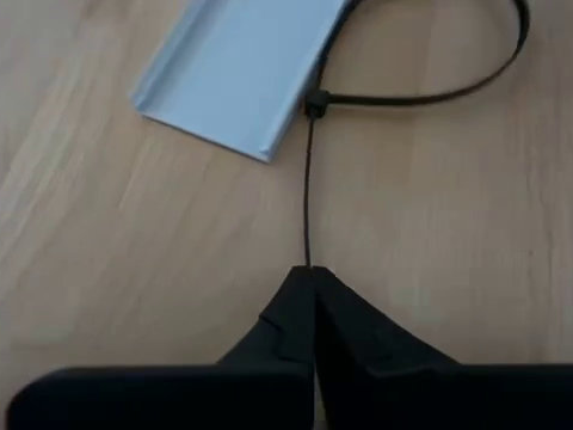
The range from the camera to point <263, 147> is 119 mm.
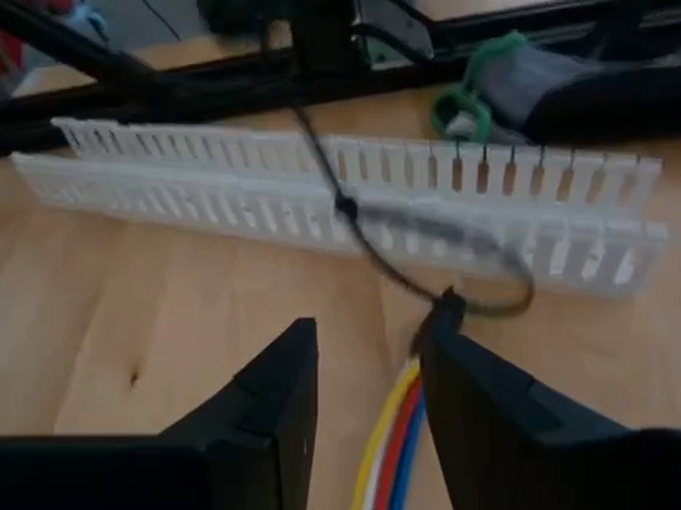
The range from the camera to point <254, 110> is 394 mm.
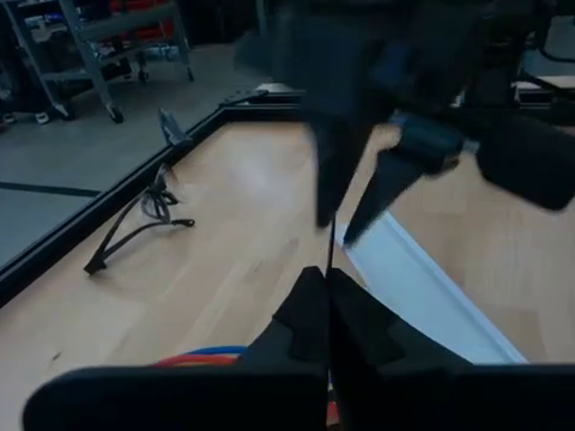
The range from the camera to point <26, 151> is 2815 mm.
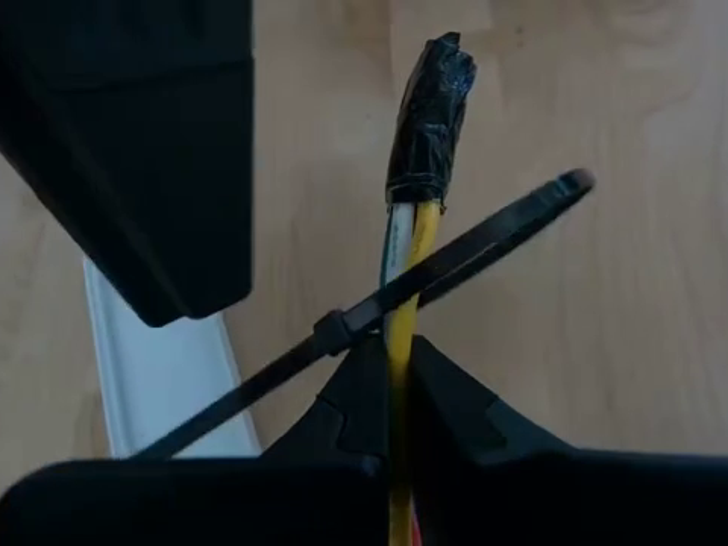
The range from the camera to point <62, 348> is 204 mm.
